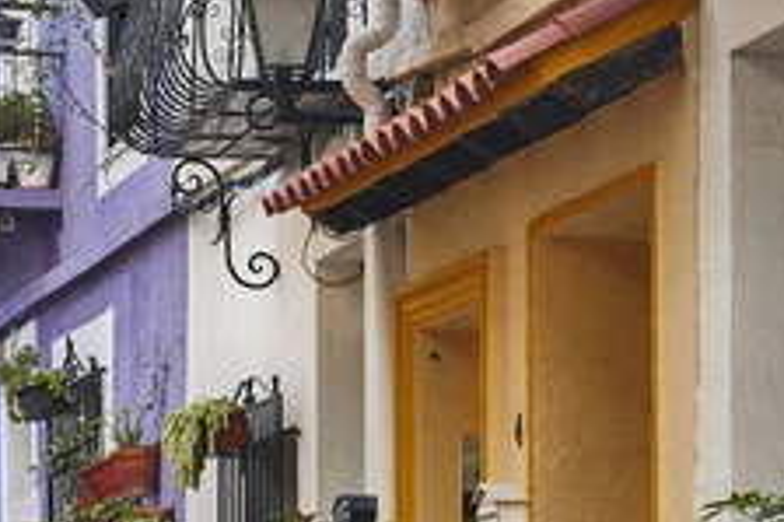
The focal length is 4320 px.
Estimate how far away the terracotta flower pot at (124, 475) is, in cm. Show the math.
Endpoints: (78, 475), (160, 475)
Actual size: about 37.6 cm
Size in the image = 160 - 78 = 82 px
Depth = focal length * actual size / size in the image = 4320 * 37.6 / 82 = 1980.9 cm
